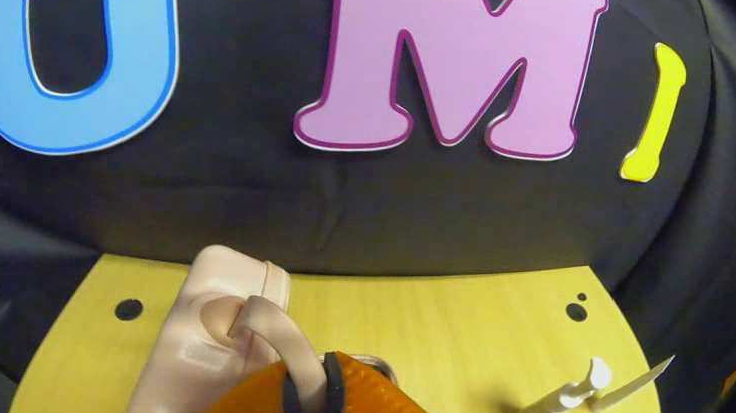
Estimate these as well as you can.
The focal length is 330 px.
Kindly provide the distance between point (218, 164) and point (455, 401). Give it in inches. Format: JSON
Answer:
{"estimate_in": 19.0}
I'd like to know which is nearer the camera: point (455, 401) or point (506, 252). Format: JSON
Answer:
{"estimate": "point (455, 401)"}
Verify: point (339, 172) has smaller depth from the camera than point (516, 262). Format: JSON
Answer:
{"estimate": true}
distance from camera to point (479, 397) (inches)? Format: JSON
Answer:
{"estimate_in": 15.0}
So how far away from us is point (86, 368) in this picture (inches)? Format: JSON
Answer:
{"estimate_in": 11.0}
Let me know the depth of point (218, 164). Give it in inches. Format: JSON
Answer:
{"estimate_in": 13.0}
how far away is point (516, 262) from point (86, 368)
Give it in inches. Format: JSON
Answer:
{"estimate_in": 29.9}
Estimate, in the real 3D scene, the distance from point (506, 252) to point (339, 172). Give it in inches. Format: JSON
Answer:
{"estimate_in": 13.6}
